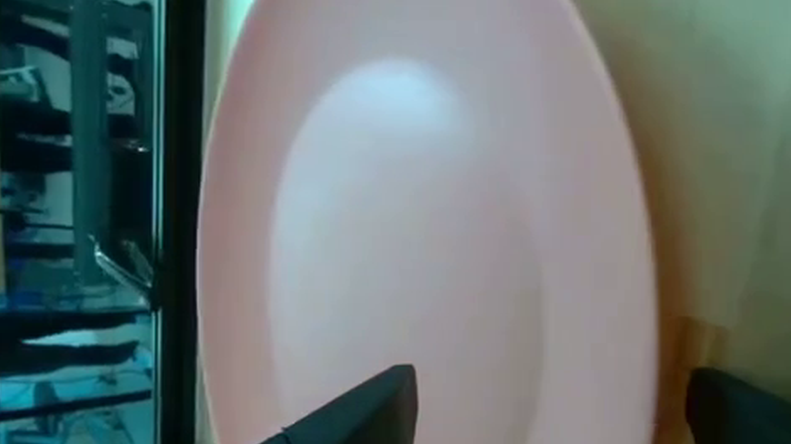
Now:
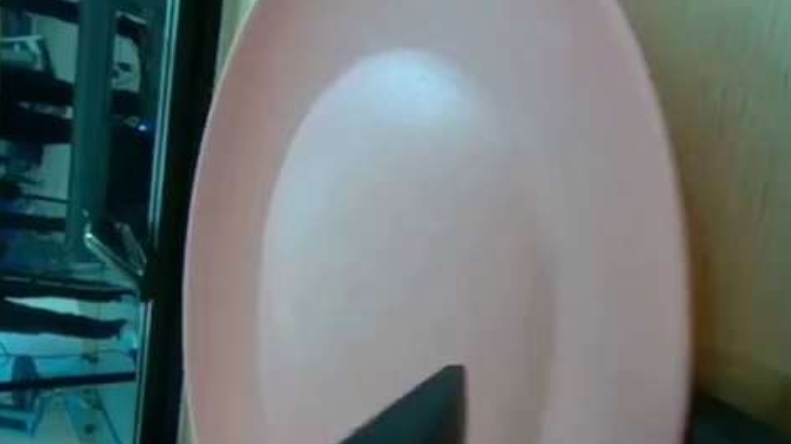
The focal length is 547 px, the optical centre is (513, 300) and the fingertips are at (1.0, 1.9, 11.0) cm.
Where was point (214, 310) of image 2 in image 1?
[224, 313]
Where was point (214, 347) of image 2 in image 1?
[229, 347]
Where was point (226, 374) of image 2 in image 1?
[243, 371]
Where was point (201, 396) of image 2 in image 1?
[224, 392]
